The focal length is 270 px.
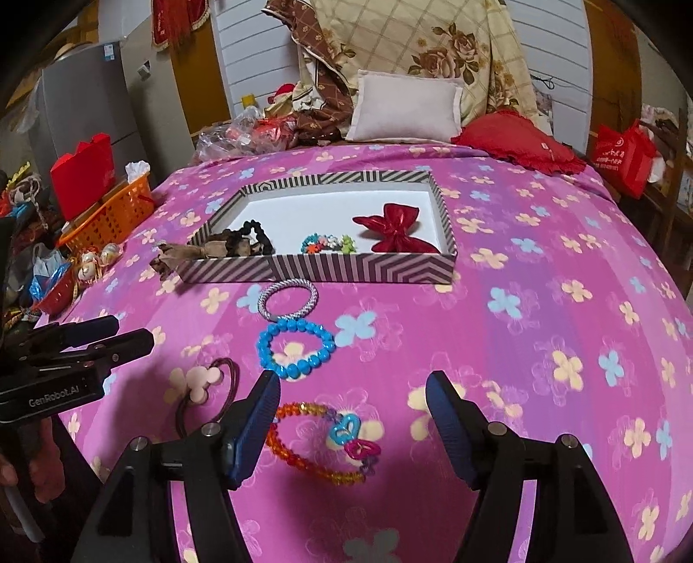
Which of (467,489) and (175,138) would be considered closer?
(467,489)

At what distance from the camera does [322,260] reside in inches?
9.77

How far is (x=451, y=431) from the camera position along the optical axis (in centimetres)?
8.4

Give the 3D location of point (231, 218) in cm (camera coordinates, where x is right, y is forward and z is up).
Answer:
(-19.9, 40.3, 15.0)

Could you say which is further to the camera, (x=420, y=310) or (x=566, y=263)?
(x=566, y=263)

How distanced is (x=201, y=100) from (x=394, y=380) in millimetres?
1651

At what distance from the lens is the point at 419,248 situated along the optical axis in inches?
10.62

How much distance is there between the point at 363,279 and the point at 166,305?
0.252 meters

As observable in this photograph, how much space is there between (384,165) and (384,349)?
0.447m

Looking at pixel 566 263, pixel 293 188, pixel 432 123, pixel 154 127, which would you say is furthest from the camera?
pixel 154 127

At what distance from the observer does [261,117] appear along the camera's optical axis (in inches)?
34.69

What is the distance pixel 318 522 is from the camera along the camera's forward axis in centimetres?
12.7

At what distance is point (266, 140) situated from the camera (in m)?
0.829

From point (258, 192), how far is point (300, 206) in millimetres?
105

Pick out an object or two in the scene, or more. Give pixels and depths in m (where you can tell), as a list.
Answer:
- striped tray [373,271]: 0.251 m
- red bow [396,228]: 0.292 m
- silver bracelet [287,300]
- orange bead bracelet [321,438]
- orange basket [115,212]
- blue bead bracelet [297,349]

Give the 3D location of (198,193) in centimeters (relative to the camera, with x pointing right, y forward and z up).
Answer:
(-39.7, 57.8, 30.0)

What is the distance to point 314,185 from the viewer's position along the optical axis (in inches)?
16.44

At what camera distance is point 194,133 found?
1.127 meters
